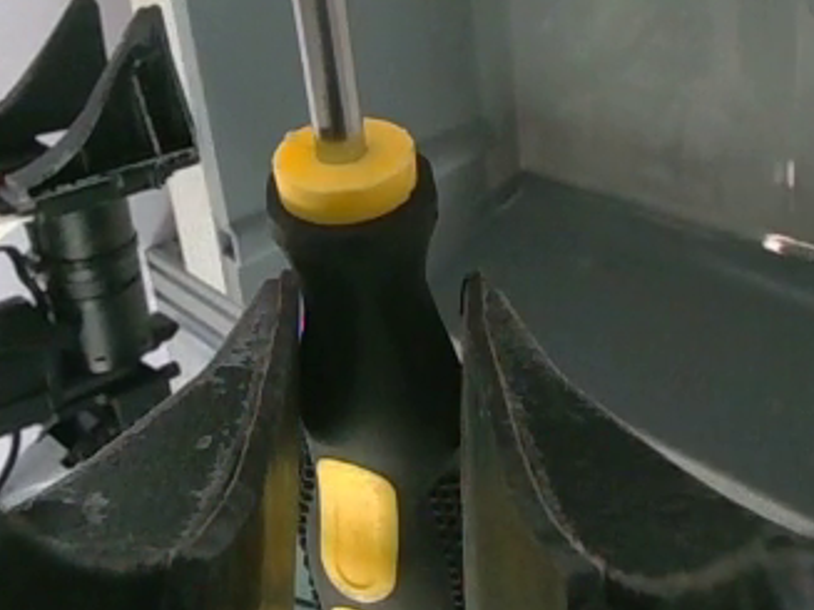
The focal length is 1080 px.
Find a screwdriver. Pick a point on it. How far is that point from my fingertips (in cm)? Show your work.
Where the fingertips would meet: pixel (388, 294), depth ~ 14.9 cm
Screwdriver: pixel (349, 190), depth ~ 12.2 cm
Forward = object depth - fingertip depth = 12.2 - 14.9 = -2.7 cm
Right of the fingertips ~ -0.4 cm
Down from the fingertips ~ -1.5 cm
Total distance = sqrt(forward**2 + right**2 + down**2) = sqrt((-2.7)**2 + (-0.4)**2 + (-1.5)**2) = 3.1 cm
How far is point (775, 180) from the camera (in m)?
0.425
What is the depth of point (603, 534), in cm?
6.9
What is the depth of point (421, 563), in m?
0.144
